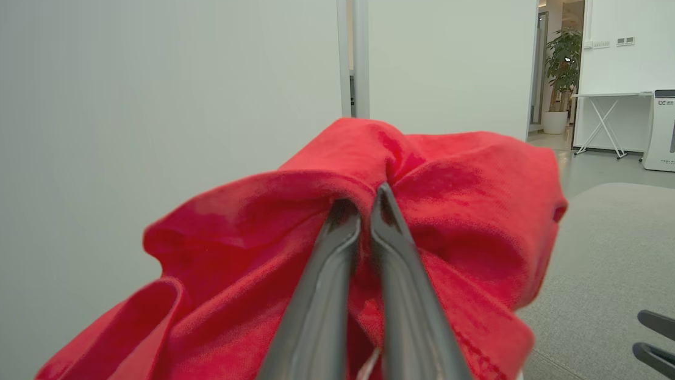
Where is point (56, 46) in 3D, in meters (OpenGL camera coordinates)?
(-0.403, 0.205, -0.417)

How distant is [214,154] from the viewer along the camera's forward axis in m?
0.578

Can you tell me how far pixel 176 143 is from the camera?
1.758 feet

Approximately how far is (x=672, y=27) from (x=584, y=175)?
1.566 meters

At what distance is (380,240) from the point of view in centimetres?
7.5

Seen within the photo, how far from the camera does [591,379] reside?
13.53 inches

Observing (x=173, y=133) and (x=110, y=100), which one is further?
(x=173, y=133)

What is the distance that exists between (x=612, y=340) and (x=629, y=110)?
3907 millimetres

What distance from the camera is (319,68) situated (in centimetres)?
66.5

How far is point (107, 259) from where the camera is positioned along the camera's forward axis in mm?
512

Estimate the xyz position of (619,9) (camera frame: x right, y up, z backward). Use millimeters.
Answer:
(2817, 1800, -2586)

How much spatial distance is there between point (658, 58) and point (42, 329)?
430.9cm

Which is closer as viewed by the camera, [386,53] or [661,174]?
[386,53]

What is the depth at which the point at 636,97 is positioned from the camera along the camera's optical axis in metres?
2.802

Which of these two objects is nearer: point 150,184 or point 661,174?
point 150,184

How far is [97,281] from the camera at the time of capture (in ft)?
1.669

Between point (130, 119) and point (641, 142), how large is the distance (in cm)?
434.1

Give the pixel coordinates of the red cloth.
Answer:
[452, 194]
